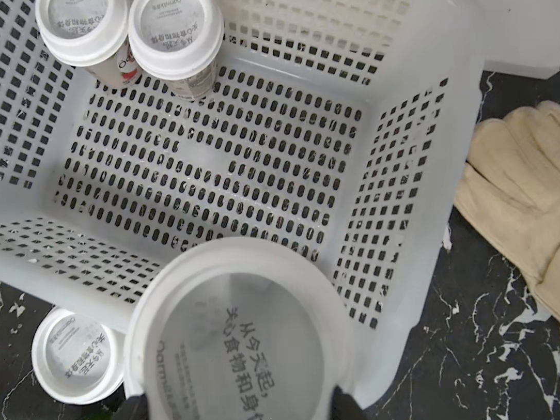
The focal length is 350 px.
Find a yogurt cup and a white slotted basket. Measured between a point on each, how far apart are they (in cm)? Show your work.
Yogurt cup: pixel (81, 2), depth ≈ 27.1 cm
White slotted basket: pixel (64, 181), depth ≈ 33.5 cm
Difference across the image ≈ 13.2 cm
Depth difference = 33.5 − 27.1 = 6.4 cm
Distance = √(difference across the image² + depth difference²) = √(13.2² + 6.4²) = 14.7 cm
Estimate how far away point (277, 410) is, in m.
0.094
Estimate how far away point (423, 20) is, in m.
0.238
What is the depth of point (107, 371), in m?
0.243
